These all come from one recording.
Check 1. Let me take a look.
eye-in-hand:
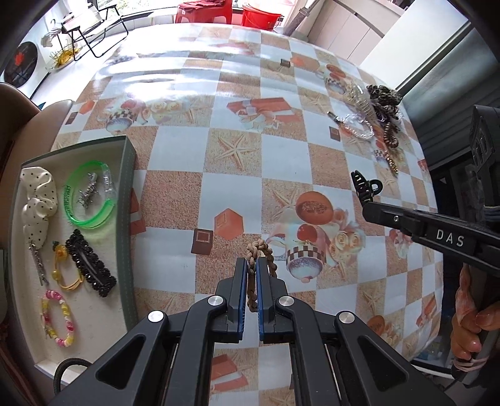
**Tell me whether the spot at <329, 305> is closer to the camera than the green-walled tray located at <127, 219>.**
no

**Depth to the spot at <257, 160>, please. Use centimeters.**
22.5 cm

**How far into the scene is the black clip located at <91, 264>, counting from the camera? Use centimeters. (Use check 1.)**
14.2 cm

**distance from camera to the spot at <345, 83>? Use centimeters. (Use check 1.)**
31.8 cm

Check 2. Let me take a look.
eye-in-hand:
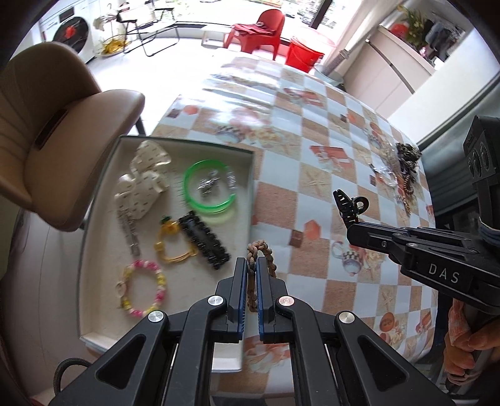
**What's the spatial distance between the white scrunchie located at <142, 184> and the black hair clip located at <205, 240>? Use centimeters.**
10.5 cm

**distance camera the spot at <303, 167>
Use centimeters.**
32.7 cm

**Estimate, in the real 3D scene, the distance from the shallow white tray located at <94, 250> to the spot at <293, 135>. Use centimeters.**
38.8 cm

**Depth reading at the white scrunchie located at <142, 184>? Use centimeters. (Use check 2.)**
20.5 cm

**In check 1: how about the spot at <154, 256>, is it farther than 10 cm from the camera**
yes

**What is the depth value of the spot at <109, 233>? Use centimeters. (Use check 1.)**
16.4 cm

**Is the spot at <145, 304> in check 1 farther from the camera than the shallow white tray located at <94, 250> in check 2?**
no

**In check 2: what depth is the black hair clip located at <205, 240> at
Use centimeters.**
23.3 cm

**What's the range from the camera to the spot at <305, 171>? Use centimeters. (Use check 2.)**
32.5 cm

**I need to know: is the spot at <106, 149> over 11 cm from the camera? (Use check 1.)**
yes

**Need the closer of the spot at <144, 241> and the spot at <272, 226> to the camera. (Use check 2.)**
the spot at <144, 241>

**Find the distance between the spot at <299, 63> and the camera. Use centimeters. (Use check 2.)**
130.0 cm

